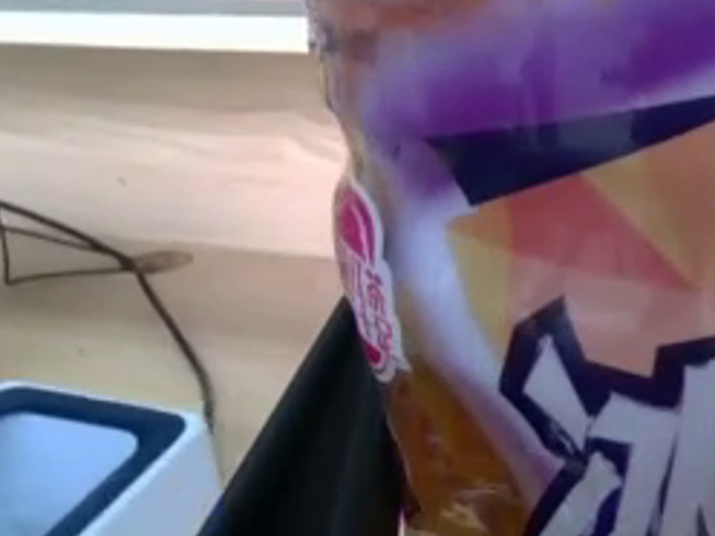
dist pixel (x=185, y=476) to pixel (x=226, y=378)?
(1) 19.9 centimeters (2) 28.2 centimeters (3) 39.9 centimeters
1
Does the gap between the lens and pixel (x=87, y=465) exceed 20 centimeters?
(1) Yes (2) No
1
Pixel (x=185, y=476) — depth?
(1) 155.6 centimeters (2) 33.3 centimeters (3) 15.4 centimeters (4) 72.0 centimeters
2
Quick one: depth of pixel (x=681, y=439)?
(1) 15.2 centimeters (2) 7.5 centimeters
2
